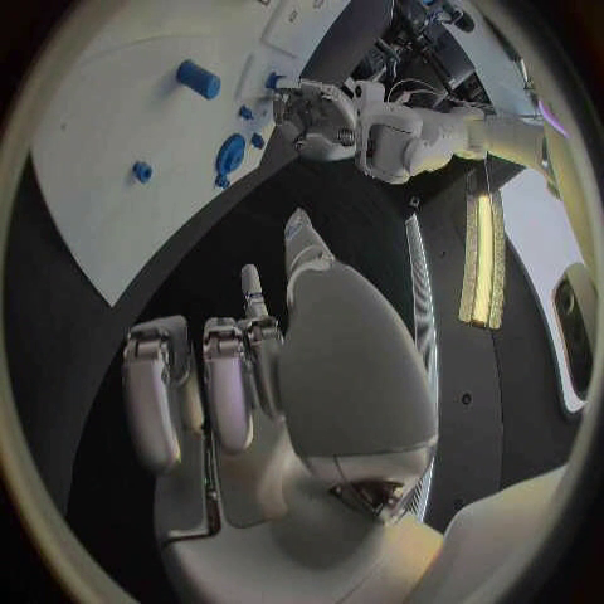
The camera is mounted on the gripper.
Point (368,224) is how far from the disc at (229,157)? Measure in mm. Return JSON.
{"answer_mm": 1533}

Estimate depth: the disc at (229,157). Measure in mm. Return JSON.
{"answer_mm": 223}

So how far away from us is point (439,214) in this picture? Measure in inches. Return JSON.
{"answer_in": 66.9}

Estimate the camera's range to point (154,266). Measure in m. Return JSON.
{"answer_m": 0.227}

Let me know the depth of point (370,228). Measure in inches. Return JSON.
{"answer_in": 58.7}

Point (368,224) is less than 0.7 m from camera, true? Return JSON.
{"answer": false}

